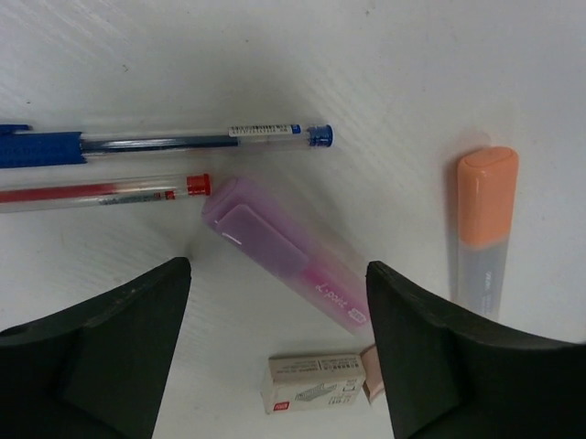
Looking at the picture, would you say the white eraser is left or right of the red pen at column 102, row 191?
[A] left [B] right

B

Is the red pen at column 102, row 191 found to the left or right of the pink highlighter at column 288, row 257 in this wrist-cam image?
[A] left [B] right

A

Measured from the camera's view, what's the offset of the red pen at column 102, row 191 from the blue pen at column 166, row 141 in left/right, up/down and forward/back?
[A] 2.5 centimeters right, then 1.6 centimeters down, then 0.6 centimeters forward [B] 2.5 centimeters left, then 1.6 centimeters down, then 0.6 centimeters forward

B

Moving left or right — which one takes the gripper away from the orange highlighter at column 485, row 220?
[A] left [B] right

A

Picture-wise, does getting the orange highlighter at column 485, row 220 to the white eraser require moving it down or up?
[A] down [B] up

A

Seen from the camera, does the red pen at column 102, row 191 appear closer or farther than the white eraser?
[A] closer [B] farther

A

